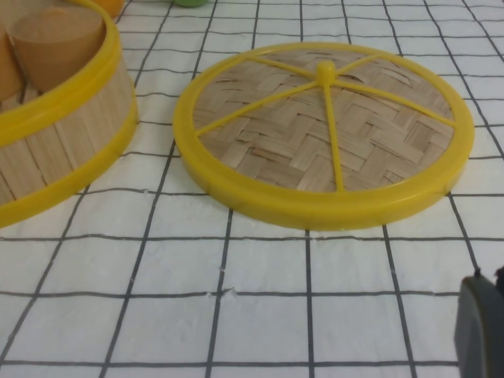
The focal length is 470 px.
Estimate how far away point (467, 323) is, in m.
0.113
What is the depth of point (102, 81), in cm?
31.8
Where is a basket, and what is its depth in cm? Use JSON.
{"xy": [38, 142], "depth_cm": 28.6}
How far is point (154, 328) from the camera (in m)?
0.251
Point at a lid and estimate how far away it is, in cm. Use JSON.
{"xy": [322, 125], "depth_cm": 33.2}
